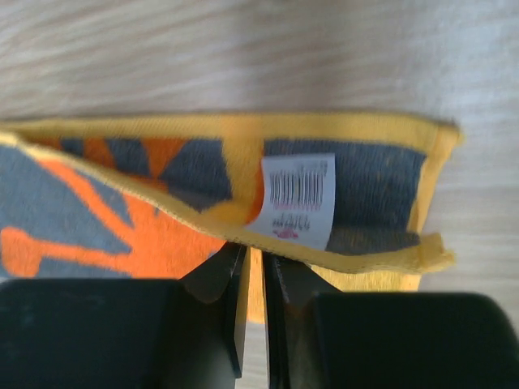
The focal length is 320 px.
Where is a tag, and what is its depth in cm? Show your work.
Position in the image: (296, 215)
Edge pixels: (265, 187), (334, 203)
Span in pixels = √((334 - 265)² + (203 - 187)²) = 71 px
Actual span ≈ 2.9 cm
Depth = focal length × actual span / span in pixels = 320 × 2.9 / 71 = 13.1 cm
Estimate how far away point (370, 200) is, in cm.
12.7
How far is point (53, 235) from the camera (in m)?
0.204
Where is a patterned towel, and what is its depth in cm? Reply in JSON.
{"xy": [139, 196], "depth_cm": 14.3}
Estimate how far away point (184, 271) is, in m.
0.188
